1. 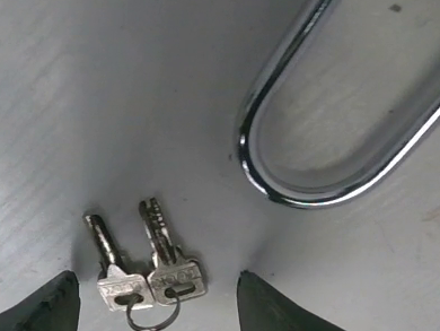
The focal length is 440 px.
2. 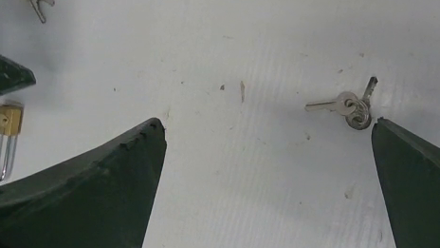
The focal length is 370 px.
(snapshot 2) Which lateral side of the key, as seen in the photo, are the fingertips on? left
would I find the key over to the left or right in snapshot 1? left
